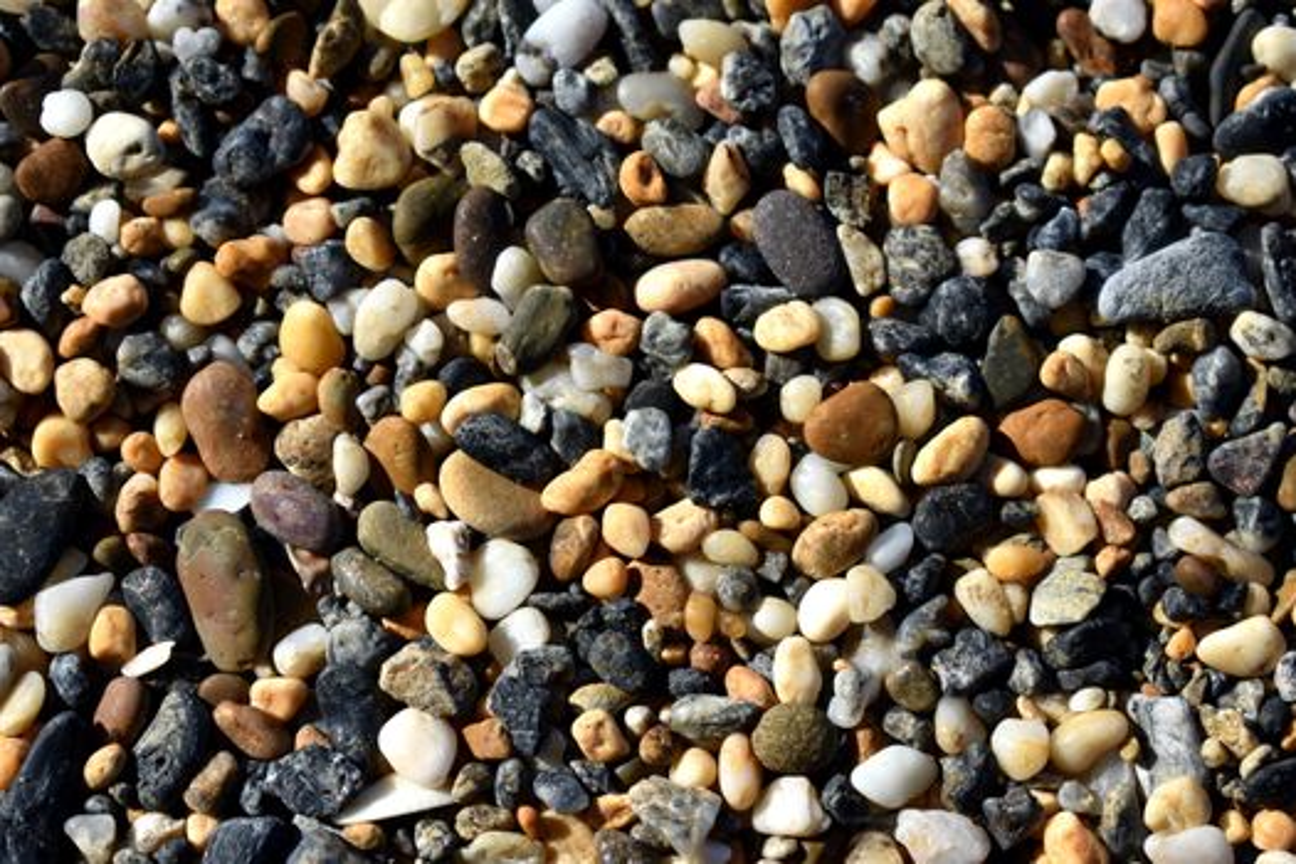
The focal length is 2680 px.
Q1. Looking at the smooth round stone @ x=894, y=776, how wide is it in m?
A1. 0.010 meters

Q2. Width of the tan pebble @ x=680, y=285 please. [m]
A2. 0.009 meters

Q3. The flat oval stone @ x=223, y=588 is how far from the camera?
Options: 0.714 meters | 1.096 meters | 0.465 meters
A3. 0.465 meters

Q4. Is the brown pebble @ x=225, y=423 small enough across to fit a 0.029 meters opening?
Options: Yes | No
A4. Yes

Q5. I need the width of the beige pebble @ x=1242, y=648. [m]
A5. 0.009 meters

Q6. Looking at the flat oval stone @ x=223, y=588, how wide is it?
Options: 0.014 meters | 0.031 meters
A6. 0.014 meters

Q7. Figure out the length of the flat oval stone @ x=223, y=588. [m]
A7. 0.028 meters

